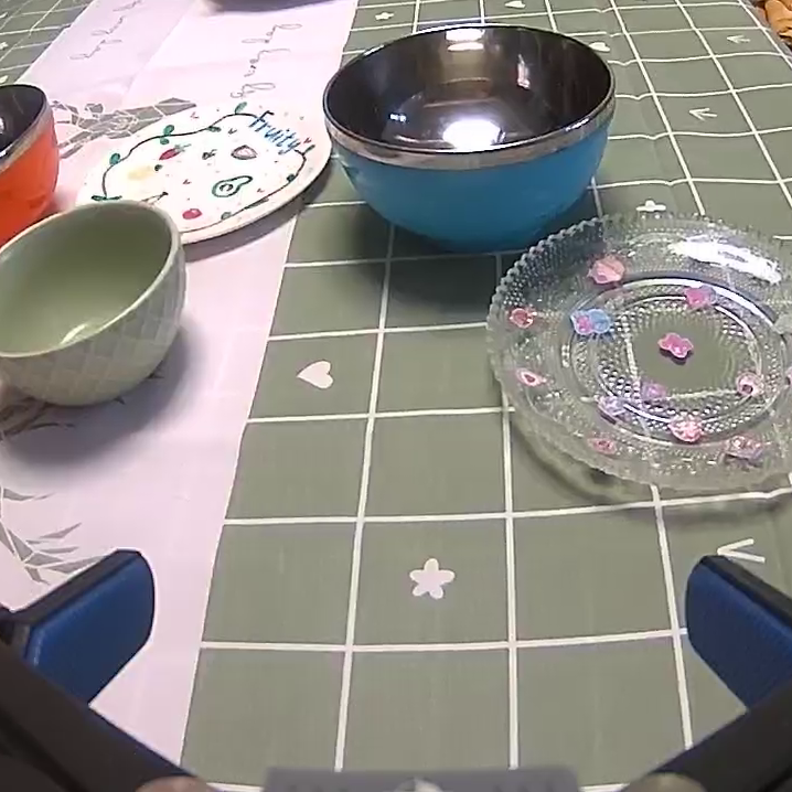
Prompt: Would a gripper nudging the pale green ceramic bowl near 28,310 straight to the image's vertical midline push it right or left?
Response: Right.

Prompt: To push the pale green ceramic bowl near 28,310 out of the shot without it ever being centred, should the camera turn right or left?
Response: Right.

